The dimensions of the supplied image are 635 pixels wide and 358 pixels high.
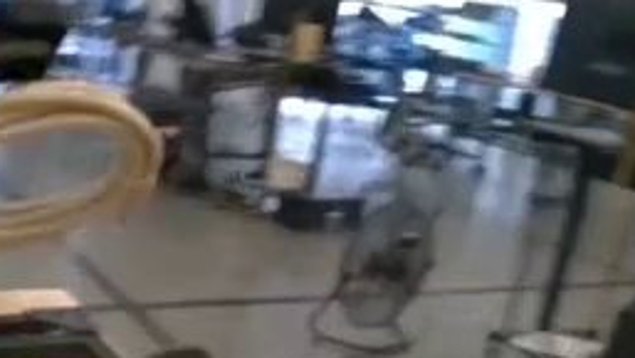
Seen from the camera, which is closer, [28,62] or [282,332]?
[28,62]

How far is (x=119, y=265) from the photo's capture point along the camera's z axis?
3632 millimetres

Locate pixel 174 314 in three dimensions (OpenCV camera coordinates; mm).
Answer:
(-590, 558, 3205)

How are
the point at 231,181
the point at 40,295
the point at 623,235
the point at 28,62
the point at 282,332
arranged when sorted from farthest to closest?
the point at 231,181 → the point at 623,235 → the point at 282,332 → the point at 40,295 → the point at 28,62

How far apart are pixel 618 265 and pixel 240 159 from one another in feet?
7.377

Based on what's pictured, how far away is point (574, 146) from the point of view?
316.7 centimetres

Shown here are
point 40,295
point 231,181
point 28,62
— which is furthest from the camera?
point 231,181

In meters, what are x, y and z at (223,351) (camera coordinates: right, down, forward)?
(-0.356, 0.651, 2.945)

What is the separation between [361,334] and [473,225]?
221.1cm

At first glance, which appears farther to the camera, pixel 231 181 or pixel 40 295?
pixel 231 181

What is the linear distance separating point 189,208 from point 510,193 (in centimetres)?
242.4

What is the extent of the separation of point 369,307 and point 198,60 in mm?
2213

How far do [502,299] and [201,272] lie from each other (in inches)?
61.78

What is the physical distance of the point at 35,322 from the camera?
78.1cm

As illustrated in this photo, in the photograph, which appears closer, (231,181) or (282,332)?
(282,332)

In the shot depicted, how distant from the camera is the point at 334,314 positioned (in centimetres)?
345.9

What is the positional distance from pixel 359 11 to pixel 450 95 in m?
0.797

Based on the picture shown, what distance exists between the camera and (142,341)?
9.501ft

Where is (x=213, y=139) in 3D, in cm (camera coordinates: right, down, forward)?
(-66.0, -23.6, 503.5)

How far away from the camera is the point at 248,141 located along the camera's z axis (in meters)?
5.018

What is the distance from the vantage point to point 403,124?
5.322 meters

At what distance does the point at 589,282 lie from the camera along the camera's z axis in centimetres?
402.4

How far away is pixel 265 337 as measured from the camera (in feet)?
10.348
